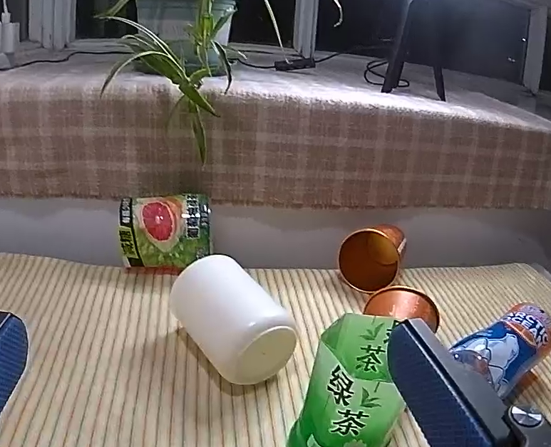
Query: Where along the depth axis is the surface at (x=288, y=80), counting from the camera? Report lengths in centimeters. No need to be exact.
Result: About 58 centimeters
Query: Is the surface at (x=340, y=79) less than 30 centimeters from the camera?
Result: No
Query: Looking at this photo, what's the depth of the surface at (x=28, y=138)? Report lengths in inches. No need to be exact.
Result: About 17 inches
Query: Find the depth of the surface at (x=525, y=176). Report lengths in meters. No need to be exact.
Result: About 0.58 meters
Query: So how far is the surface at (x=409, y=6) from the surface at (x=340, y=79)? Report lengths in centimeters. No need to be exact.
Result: About 16 centimeters
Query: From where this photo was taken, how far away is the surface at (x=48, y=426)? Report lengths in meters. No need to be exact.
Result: About 0.26 meters
